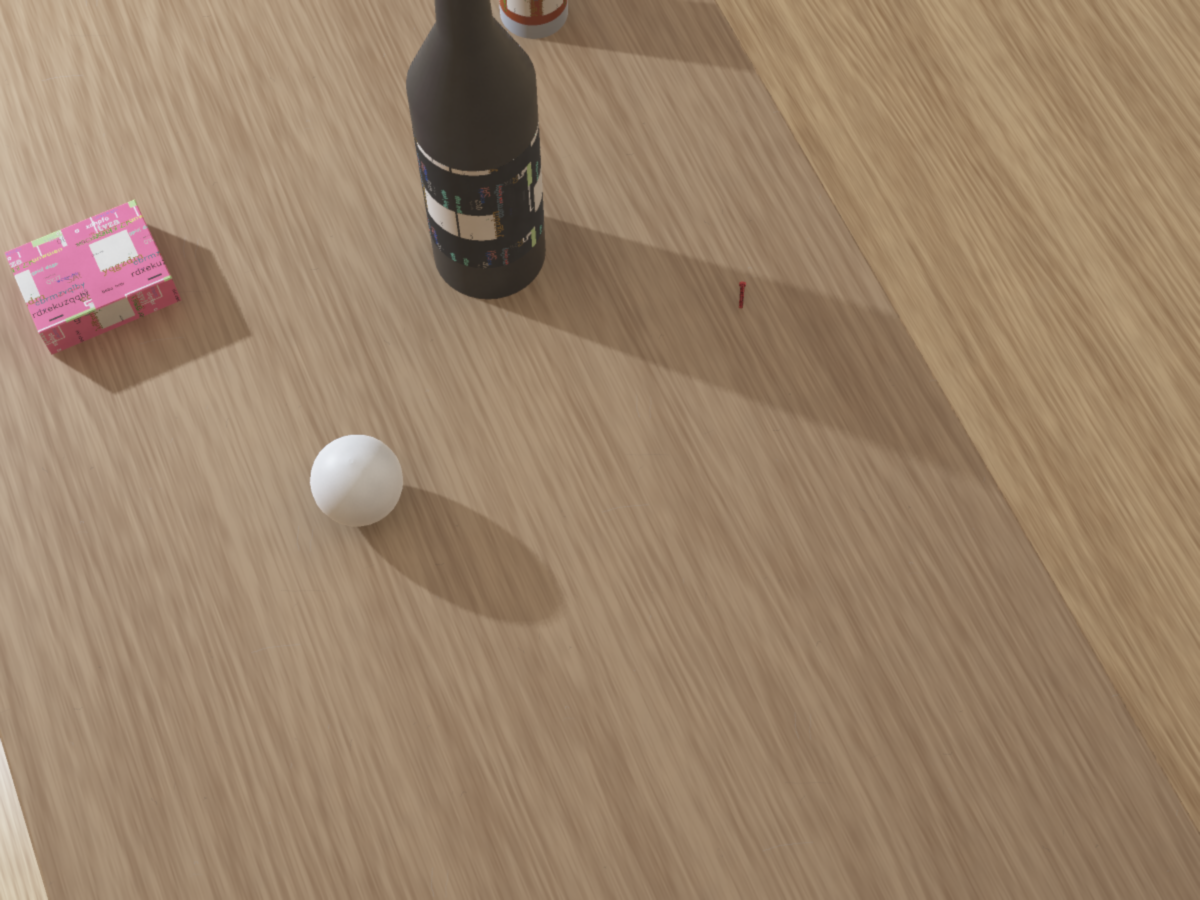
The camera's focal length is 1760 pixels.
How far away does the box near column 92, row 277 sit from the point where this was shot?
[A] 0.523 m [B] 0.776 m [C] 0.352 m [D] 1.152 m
D
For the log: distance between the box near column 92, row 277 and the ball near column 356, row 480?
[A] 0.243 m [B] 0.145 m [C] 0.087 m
A
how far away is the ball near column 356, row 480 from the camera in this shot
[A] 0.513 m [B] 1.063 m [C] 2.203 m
B
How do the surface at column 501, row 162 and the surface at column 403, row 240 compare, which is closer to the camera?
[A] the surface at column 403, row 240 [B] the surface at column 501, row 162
B
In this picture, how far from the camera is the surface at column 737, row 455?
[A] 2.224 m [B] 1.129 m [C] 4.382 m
B
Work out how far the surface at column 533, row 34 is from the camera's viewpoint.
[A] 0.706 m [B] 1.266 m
B
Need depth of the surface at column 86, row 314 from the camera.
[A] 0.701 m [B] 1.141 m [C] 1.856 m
B
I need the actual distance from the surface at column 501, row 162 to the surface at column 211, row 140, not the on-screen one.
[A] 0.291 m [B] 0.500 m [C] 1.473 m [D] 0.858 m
A
